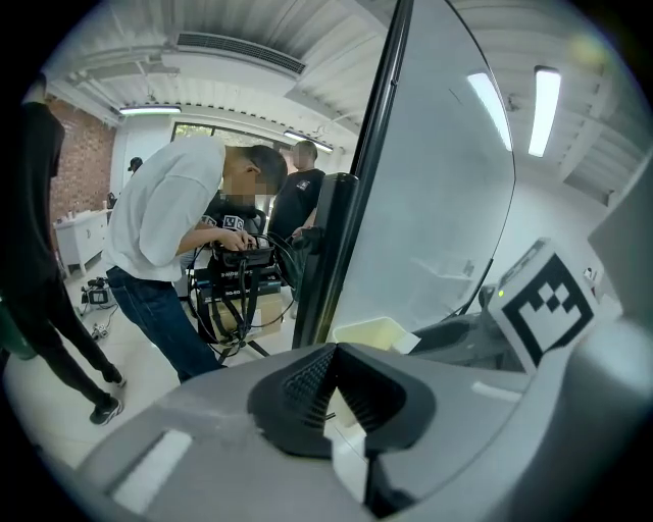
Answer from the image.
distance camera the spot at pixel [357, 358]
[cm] roughly 7.7 cm
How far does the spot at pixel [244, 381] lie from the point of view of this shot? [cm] roughly 5.1 cm
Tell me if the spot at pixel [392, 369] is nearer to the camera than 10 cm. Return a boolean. true
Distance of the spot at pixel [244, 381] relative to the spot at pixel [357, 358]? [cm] roughly 5.8 cm
